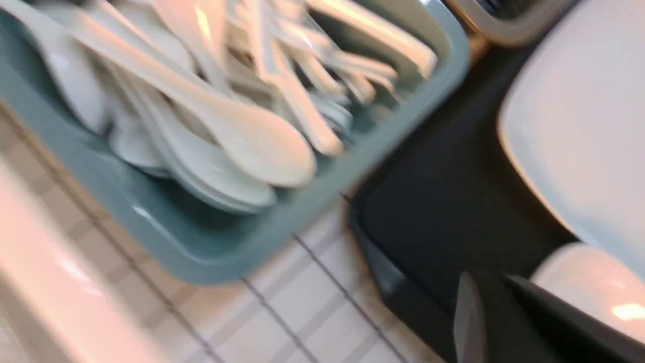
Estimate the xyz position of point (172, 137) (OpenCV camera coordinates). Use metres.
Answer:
(-0.088, -0.029, 0.262)

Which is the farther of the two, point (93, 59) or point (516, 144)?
point (516, 144)

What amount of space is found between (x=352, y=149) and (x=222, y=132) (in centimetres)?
7.5

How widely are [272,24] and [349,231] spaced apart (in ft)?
0.508

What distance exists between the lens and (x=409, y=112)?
268mm

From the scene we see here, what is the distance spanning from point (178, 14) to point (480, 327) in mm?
249

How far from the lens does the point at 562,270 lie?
0.376m

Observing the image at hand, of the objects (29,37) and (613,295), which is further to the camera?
(613,295)

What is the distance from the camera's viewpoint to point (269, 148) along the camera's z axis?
0.263 meters

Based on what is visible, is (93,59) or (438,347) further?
(438,347)

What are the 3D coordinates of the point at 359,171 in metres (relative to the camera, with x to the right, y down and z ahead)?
(0.019, -0.009, 0.254)

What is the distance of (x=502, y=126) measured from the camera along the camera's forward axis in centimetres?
37.2

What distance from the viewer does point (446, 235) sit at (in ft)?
1.183

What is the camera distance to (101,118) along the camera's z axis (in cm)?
25.6

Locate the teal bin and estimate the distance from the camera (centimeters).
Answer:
(201, 251), 22.8 centimeters

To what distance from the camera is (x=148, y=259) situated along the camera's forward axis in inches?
11.95

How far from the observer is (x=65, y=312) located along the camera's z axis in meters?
0.154

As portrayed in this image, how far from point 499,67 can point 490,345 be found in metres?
0.354
